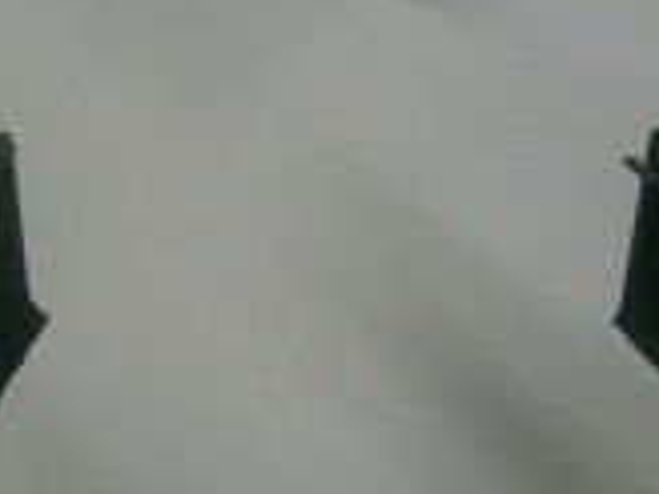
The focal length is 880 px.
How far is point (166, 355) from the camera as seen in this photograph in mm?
171

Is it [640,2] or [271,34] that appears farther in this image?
[271,34]

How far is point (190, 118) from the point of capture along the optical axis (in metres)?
0.20

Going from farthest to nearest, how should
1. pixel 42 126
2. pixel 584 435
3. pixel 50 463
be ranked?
pixel 42 126 > pixel 50 463 > pixel 584 435

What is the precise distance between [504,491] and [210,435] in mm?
53

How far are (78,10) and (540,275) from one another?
0.14m

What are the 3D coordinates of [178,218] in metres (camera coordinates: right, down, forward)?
(-0.033, -0.006, 0.187)

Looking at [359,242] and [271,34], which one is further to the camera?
[271,34]

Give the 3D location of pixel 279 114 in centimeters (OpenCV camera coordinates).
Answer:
(-1.2, -3.0, 19.4)

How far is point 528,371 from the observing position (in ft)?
0.50

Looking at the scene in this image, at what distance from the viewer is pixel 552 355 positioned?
15.3 cm

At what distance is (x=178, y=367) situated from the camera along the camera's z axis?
17.0 centimetres

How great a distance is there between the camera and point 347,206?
7.00 inches

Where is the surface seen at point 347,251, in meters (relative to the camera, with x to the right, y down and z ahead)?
(0.003, 0.001, 0.173)

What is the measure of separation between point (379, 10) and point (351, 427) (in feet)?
0.32

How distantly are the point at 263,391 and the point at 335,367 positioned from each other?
0.01 metres

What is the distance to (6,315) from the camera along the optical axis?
9.2 cm

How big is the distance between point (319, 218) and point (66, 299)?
0.187 ft

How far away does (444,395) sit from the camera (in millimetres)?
154

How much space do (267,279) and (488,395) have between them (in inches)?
1.92

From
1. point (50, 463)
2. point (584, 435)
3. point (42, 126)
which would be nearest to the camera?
point (584, 435)

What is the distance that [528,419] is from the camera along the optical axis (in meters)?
0.15
